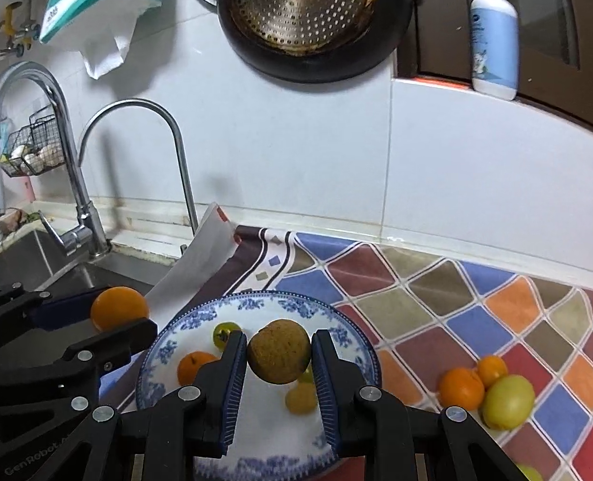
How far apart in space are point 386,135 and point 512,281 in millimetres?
241

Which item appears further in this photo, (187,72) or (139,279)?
(139,279)

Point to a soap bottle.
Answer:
(494,38)

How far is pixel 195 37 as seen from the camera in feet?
1.036

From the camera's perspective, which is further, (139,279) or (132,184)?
(132,184)

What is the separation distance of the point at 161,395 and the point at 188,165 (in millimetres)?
339

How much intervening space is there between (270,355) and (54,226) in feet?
2.612

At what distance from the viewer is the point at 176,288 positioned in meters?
0.322

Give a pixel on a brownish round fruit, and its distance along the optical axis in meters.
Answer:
(279, 351), 0.108 meters

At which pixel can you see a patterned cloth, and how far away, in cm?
(487, 313), 30.0 cm

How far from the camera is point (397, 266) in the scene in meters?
0.352

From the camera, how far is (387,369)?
244mm

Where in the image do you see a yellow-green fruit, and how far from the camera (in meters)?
(508, 402), 0.159 meters

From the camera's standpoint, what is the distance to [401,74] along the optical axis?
32.3 cm

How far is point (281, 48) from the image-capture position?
266mm

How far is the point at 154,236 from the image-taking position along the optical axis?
19.27 inches

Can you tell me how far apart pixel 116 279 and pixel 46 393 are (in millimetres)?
391

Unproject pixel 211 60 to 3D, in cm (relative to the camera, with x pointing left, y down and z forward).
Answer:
(11.0, -24.7, 32.9)

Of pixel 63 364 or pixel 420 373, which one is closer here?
pixel 63 364

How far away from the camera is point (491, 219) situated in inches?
12.12

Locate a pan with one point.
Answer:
(313,5)

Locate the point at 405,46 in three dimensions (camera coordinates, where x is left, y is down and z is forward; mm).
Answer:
(-147, -257, 303)
